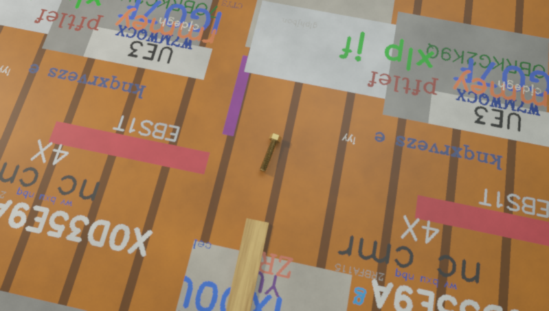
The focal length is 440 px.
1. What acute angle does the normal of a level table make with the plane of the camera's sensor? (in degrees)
73
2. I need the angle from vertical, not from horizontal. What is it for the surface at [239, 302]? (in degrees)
90
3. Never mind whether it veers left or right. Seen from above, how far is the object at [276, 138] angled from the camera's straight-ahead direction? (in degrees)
20
